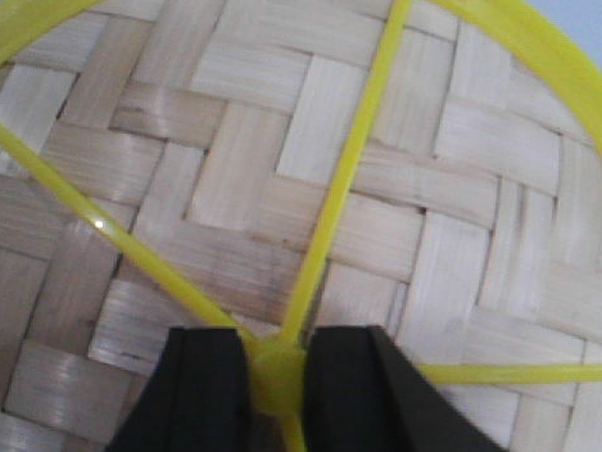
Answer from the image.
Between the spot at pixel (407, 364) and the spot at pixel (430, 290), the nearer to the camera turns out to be the spot at pixel (407, 364).
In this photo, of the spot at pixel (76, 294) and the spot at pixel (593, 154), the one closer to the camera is the spot at pixel (76, 294).
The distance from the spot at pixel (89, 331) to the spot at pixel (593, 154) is 126 mm.
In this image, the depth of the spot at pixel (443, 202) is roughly 143 mm.
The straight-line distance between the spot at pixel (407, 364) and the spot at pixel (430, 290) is 43 mm.
